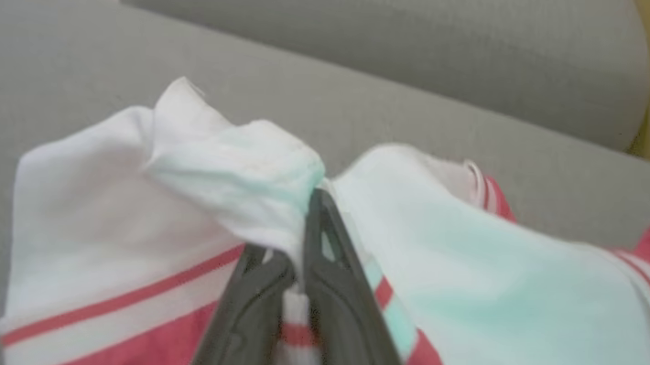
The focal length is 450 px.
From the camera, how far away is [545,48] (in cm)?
41.6

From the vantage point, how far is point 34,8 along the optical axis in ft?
0.80

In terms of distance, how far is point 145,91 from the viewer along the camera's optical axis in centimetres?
21.6

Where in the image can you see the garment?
(219, 187)

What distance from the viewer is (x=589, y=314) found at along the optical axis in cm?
15.6

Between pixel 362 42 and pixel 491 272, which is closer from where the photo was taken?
pixel 491 272

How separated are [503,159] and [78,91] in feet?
0.72

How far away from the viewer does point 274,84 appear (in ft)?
0.81

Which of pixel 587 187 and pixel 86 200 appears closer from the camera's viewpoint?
pixel 86 200

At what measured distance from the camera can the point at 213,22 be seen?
438 millimetres

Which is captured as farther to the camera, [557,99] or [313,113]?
[557,99]

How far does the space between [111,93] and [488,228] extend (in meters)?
0.18

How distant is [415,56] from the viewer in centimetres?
42.8

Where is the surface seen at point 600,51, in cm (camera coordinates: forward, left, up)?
(42.2, -25.1, 12.0)

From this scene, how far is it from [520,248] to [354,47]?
0.31 meters

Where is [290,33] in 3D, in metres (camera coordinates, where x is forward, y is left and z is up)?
(0.433, 0.033, 0.145)

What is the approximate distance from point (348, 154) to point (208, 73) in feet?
0.29

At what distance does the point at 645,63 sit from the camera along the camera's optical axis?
0.44 meters
